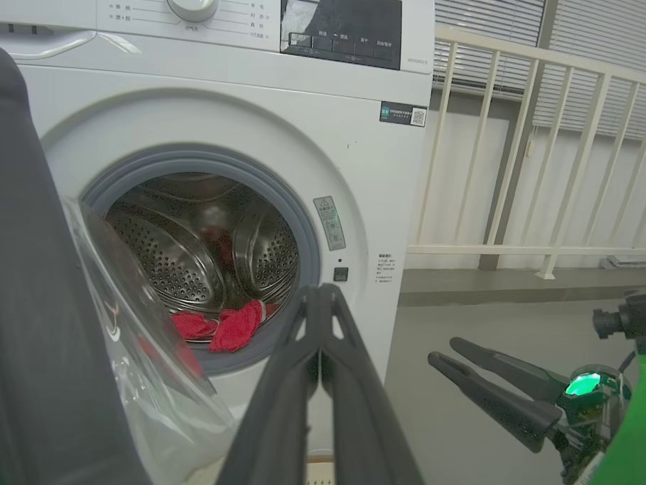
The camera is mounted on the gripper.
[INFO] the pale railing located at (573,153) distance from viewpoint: 1547 mm.
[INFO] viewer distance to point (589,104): 1478 mm.
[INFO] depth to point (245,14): 370 mm.
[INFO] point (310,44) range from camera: 392 mm.
